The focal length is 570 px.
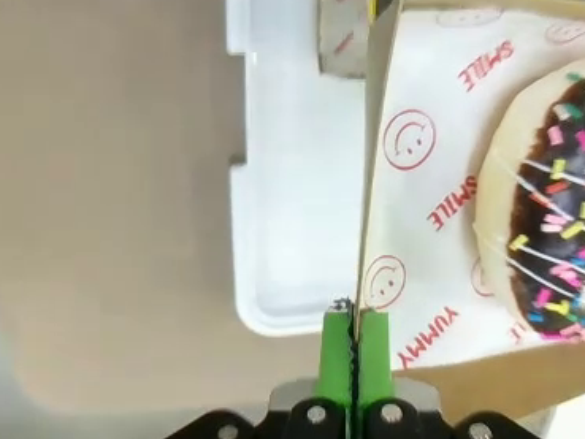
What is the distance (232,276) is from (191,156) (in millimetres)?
132

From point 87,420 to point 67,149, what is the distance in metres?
1.540

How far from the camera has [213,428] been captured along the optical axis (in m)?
0.103

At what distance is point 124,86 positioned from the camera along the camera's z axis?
47.4 cm

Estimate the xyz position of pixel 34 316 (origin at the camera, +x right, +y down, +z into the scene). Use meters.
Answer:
(-0.268, 0.101, 0.552)

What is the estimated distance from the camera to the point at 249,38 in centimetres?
46.1

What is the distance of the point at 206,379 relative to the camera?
0.622 m

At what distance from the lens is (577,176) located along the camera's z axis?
0.485 ft

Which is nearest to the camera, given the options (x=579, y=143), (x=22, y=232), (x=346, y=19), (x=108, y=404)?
(x=579, y=143)

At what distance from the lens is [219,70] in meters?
0.483

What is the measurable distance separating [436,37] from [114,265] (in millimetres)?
465

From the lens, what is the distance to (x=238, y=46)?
453 mm

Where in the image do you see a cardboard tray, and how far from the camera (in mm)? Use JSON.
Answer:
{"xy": [433, 179], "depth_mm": 154}

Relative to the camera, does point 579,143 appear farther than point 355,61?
No

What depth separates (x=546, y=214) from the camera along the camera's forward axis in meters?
0.151

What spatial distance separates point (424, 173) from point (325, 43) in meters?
0.348

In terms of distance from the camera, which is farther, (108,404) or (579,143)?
(108,404)

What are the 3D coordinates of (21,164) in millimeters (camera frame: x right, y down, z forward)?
(-249, -48, 486)
